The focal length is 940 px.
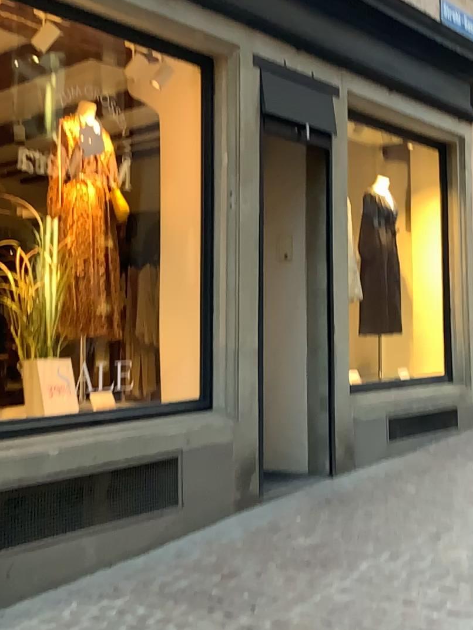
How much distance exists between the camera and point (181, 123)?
480 centimetres

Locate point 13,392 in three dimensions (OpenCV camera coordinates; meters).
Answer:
(-1.06, 0.37, 4.62)

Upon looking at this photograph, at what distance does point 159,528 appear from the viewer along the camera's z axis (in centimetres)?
467

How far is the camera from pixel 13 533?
4010mm

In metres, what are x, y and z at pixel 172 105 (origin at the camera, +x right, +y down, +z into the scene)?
(-0.33, -1.07, 4.80)

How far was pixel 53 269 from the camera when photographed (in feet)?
16.0

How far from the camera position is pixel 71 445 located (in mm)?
4254

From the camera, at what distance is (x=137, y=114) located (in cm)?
479

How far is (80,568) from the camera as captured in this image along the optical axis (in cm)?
427

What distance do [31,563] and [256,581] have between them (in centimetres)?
94

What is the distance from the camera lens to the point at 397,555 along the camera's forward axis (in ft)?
14.3

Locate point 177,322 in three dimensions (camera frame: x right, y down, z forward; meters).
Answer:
(-0.30, 0.03, 4.82)

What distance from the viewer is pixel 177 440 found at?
4.80 metres
